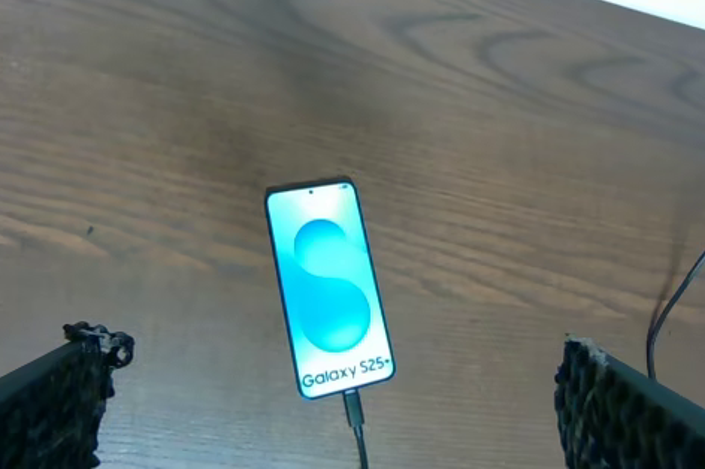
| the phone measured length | 16 centimetres |
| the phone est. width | 7 centimetres |
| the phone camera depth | 37 centimetres |
